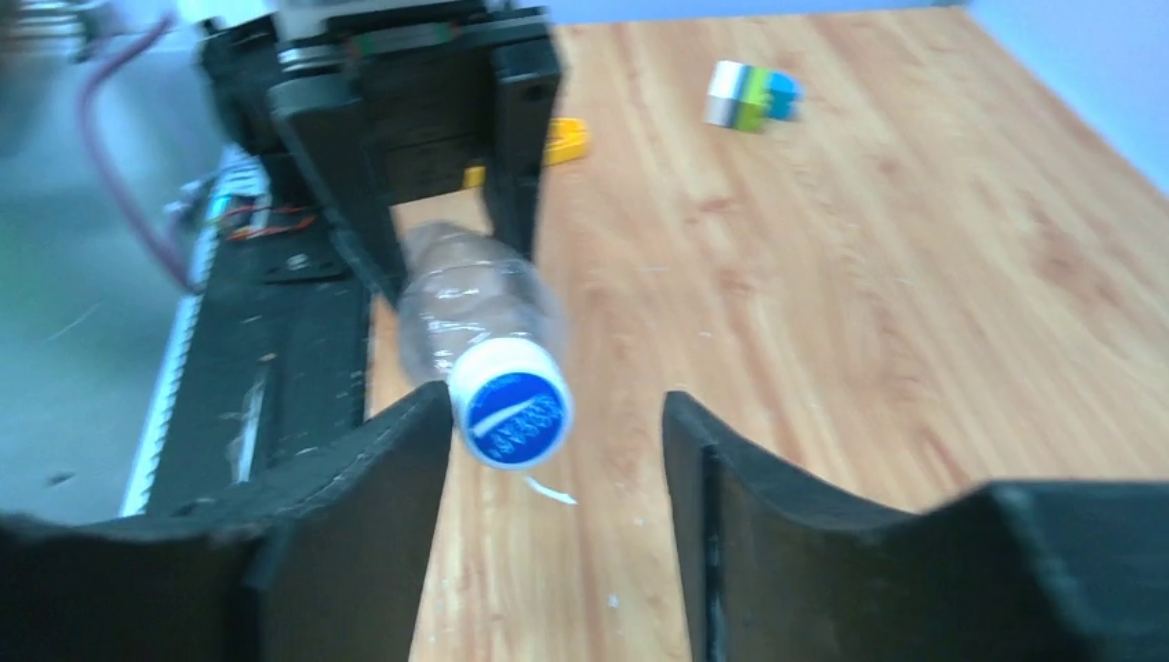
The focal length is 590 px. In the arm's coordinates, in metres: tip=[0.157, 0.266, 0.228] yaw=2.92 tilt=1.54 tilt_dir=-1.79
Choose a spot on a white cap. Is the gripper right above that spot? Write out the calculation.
White cap: pixel (505, 382)
Going straight down, the gripper lands at: (554, 425)
Gap right in the image ≈ -0.012 m
Gap up in the image ≈ 0.005 m
Image right, in the arm's axes = (cos(yaw), sin(yaw)) = (cos(2.92), sin(2.92)) = (-0.976, 0.220)
Image up, in the arm's axes = (-sin(yaw), cos(yaw)) = (-0.220, -0.976)
Move = gap right · image right + gap up · image up = -0.012 · (-0.976, 0.220) + 0.005 · (-0.220, -0.976) = (0.011, -0.008) m
Goal = tip + move = (0.157, 0.266) + (0.011, -0.008) = (0.168, 0.258) m
Distance to move = √(0.011² + (-0.008)²) = 0.014 m
Lined up (within 0.02 m)? 0.014 < 0.02, so yes
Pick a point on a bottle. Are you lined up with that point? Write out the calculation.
Bottle: pixel (480, 320)
Going straight down, the gripper lands at: (554, 425)
Gap right in the image ≈ -0.024 m
Gap up in the image ≈ 0.037 m
Image right, in the arm's axes = (cos(yaw), sin(yaw)) = (cos(2.92), sin(2.92)) = (-0.976, 0.220)
Image up, in the arm's axes = (-sin(yaw), cos(yaw)) = (-0.220, -0.976)
Move = gap right · image right + gap up · image up = -0.024 · (-0.976, 0.220) + 0.037 · (-0.220, -0.976) = (0.015, -0.041) m
Goal = tip + move = (0.157, 0.266) + (0.015, -0.041) = (0.172, 0.225) m
Distance to move = √(0.015² + (-0.041)²) = 0.044 m
Lined up (within 0.02 m)? 0.044 ≥ 0.02, so no
